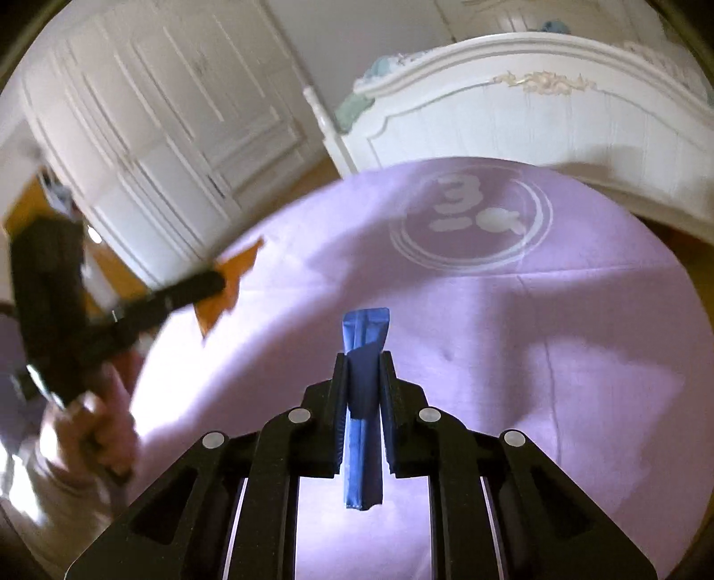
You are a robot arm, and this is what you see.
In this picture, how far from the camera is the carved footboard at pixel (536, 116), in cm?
56.5 cm

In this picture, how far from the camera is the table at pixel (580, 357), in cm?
11.4 cm

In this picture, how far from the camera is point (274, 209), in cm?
196.7 cm

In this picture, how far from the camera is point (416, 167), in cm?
31.1 cm

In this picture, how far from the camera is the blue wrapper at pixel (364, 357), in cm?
12.1 cm

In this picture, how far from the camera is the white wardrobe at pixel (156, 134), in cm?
127.7 cm

